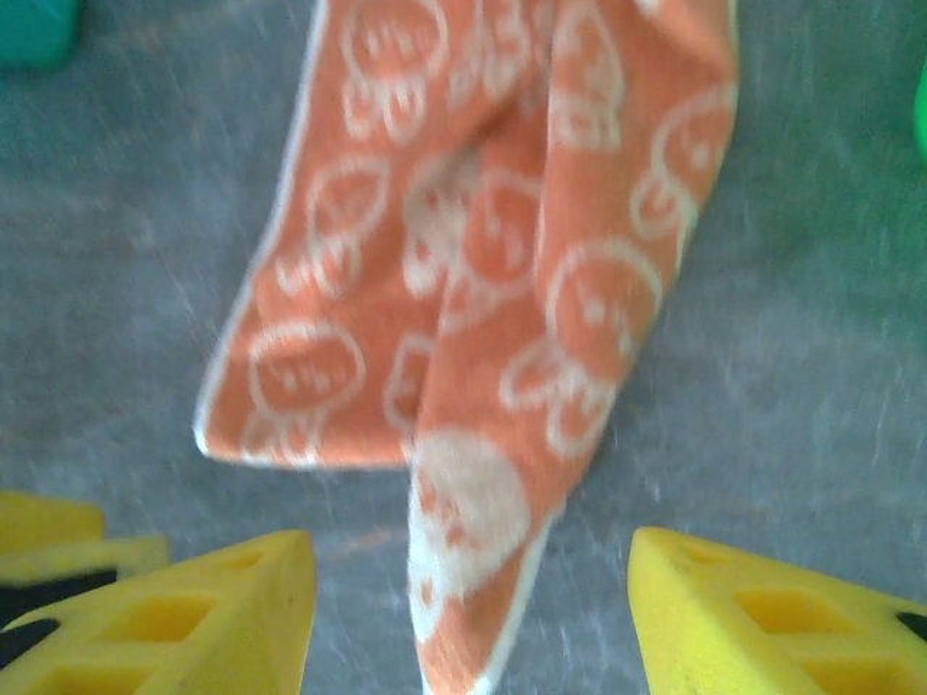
Prompt: The orange towel @ (x=503, y=162): nearer than 0.28 m to the end effector's fingertips?
A) No B) Yes
Response: B

Prompt: The green basket @ (x=36, y=28): nearer than 0.7 m to the end effector's fingertips?
A) No B) Yes
Response: B

